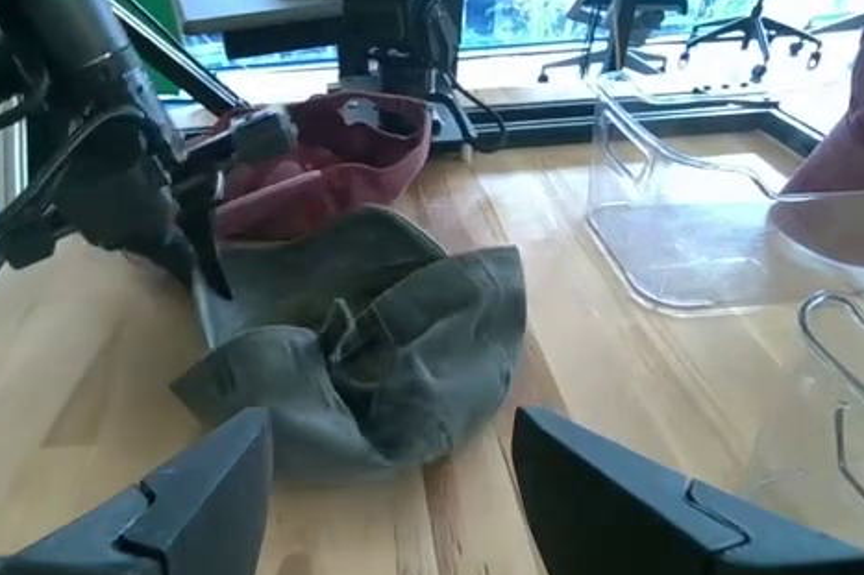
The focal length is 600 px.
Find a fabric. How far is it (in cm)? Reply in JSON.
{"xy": [365, 337], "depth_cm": 34.2}
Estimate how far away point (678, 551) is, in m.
0.06
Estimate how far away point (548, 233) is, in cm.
48.2
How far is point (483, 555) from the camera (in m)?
0.27
